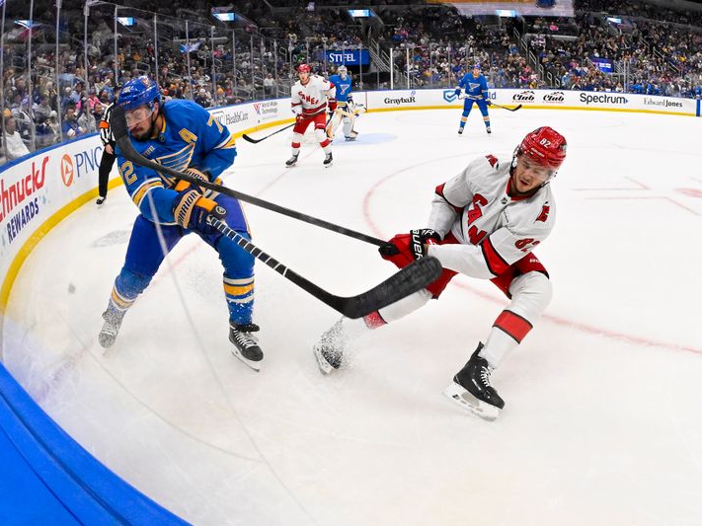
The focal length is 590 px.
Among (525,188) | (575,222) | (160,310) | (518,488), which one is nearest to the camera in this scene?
(518,488)

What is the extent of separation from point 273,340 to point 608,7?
28225 mm

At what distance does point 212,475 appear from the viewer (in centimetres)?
183

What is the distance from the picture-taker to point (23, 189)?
3.94 meters

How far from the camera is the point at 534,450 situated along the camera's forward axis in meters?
2.00

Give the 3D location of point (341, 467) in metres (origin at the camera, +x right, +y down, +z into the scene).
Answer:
(-0.03, 0.65, 1.89)

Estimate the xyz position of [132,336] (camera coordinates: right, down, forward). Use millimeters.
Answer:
(-1031, 345, 2818)

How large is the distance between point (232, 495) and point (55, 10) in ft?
15.6

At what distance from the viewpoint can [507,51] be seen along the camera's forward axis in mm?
21667

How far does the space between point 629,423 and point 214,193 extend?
1.89 metres

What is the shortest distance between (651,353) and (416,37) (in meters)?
21.3

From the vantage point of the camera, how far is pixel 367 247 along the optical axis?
432 cm

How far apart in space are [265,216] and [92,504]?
4373 millimetres

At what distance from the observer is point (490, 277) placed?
2327 mm

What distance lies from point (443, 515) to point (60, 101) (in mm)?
5003

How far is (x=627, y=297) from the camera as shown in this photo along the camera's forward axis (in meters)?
3.34

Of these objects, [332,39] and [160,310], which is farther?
[332,39]

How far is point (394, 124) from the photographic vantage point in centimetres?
1279

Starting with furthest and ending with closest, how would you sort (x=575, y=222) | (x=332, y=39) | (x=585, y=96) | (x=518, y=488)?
(x=332, y=39) → (x=585, y=96) → (x=575, y=222) → (x=518, y=488)

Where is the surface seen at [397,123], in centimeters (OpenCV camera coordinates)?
(102, -306, 1300)

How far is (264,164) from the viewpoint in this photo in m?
7.98

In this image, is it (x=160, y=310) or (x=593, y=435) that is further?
(x=160, y=310)

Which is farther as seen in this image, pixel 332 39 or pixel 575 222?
pixel 332 39
